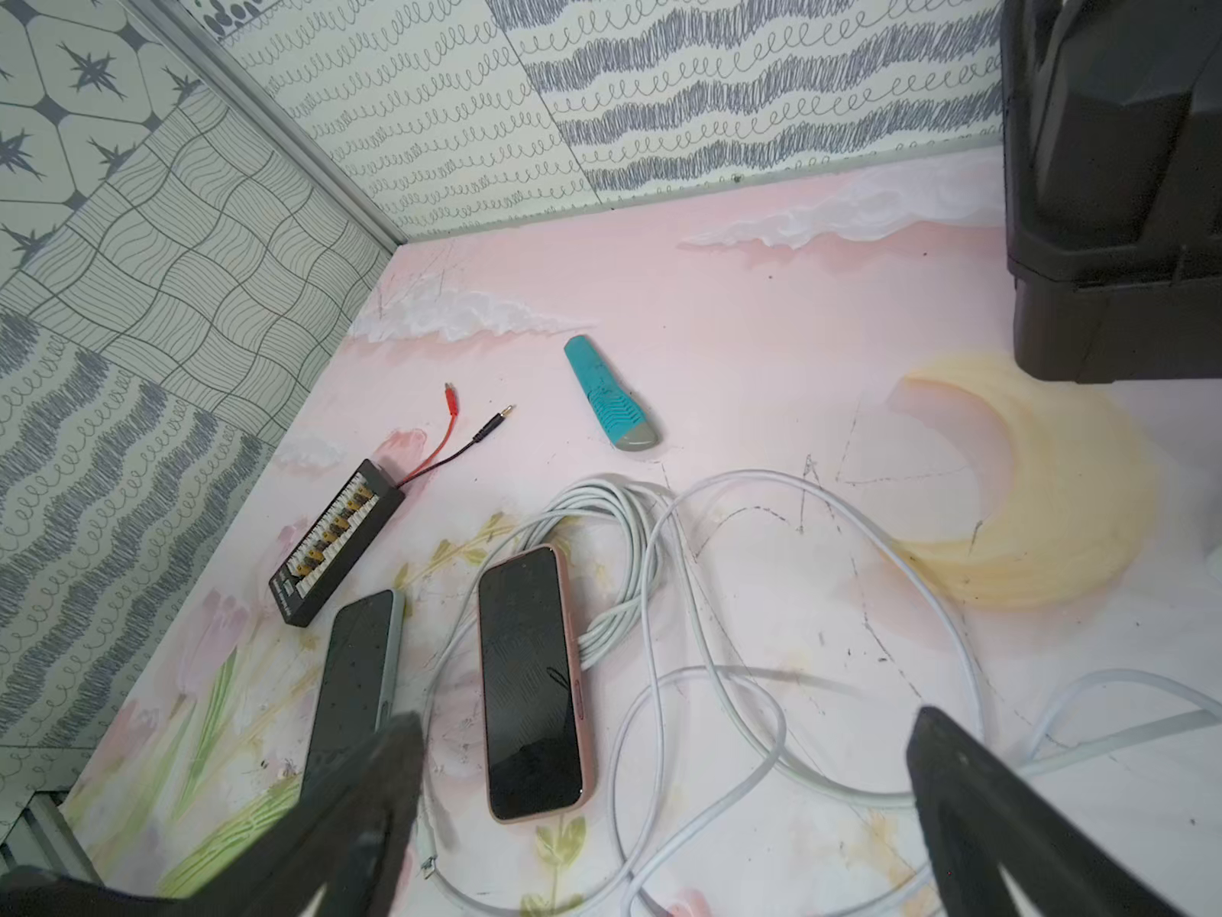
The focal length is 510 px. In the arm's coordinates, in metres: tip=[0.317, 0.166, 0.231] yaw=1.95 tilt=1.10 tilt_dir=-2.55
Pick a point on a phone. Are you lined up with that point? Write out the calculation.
Phone: pixel (536, 733)
Spot straight below the gripper: (827, 790)
Gap right in the image ≈ -0.166 m
Gap up in the image ≈ 0.029 m
Image right, in the arm's axes = (cos(yaw), sin(yaw)) = (cos(1.95), sin(1.95)) = (-0.370, 0.929)
Image up, in the arm's axes = (-sin(yaw), cos(yaw)) = (-0.929, -0.370)
Move = gap right × image right + gap up × image up = -0.166 × (-0.370, 0.929) + 0.029 × (-0.929, -0.370) = (0.034, -0.165) m
Target = tip + move = (0.317, 0.166) + (0.034, -0.165) = (0.351, 0.001) m
Distance to move = √(0.034² + (-0.165)²) = 0.168 m
Lined up (within 0.02 m)? 0.168 ≥ 0.02, so no
